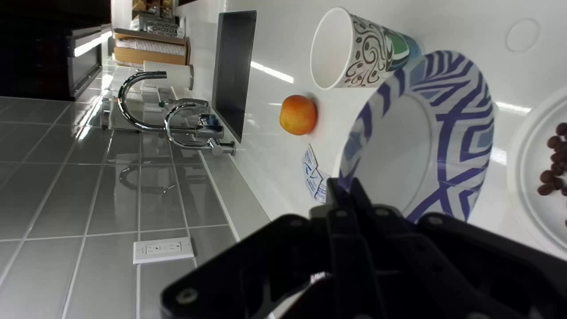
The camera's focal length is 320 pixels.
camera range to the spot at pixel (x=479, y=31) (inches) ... 12.7
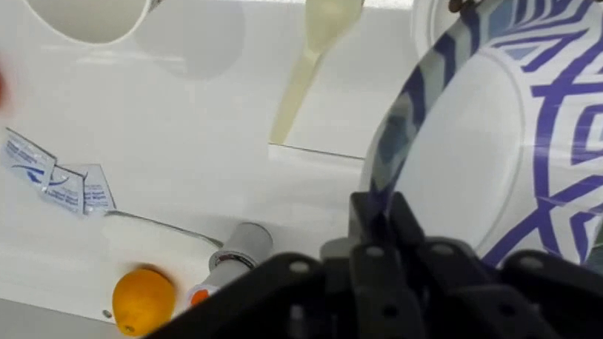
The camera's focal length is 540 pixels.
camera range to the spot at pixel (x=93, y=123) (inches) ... 19.4
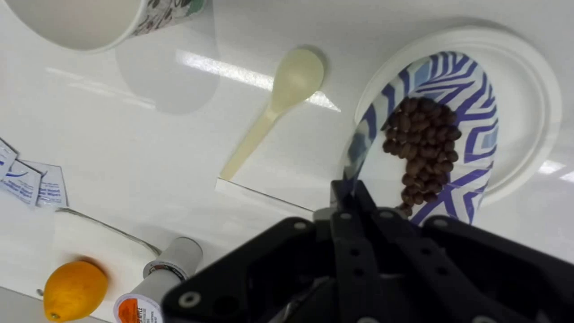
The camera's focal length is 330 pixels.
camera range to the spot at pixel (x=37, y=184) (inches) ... 15.0
